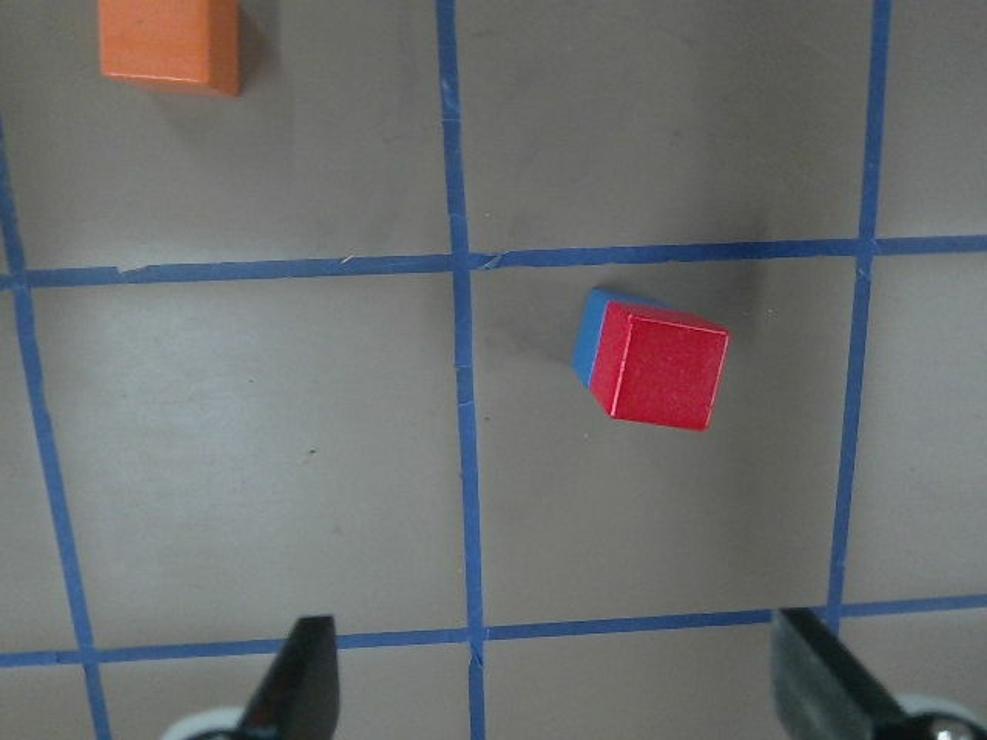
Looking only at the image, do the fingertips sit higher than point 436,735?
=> yes
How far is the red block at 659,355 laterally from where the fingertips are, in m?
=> 0.062 meters to the right
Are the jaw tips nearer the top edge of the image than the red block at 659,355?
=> no
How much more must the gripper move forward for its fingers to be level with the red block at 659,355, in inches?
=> roughly 6.8 inches
